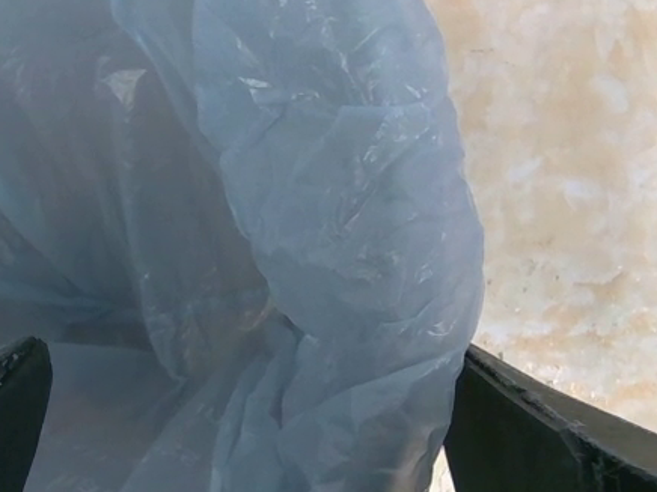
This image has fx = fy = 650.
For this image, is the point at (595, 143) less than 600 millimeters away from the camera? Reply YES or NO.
YES

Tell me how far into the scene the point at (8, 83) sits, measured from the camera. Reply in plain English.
It's about 255 millimeters away.

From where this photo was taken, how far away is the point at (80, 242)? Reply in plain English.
I'd say 313 millimeters.

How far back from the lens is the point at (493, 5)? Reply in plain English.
Maybe 394 millimeters.

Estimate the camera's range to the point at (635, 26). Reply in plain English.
386 millimeters or so.

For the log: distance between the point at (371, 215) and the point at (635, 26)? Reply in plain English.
It comes to 342 millimeters.

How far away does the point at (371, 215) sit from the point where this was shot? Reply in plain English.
Roughly 110 millimeters.

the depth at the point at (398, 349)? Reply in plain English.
I'd say 110 millimeters.

